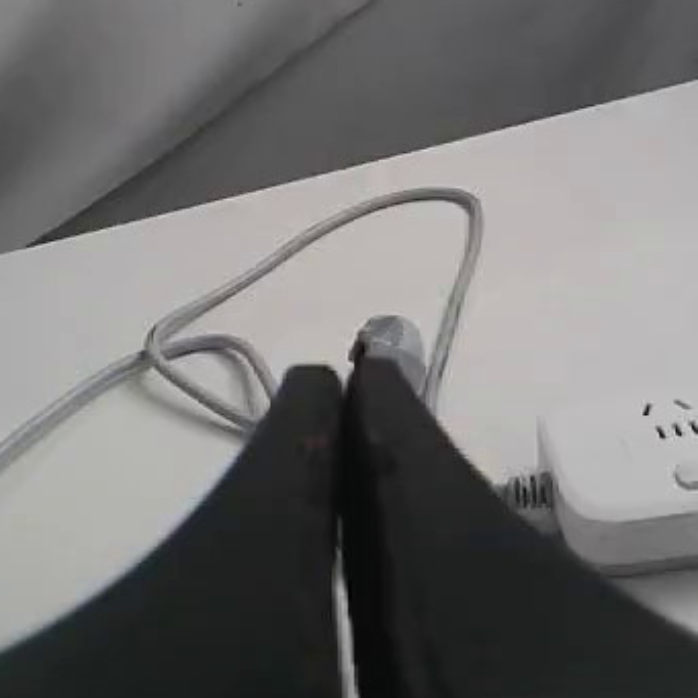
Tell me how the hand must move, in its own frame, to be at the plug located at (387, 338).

Right 23mm, down 148mm, forward 313mm.

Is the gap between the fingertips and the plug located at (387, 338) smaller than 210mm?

No.

